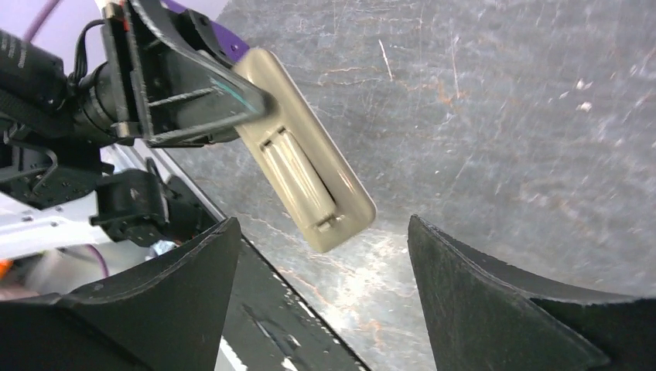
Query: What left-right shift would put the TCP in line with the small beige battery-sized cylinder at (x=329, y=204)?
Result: Right: 0.3 centimeters.
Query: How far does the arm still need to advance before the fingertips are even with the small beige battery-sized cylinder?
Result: 3.5 centimeters.
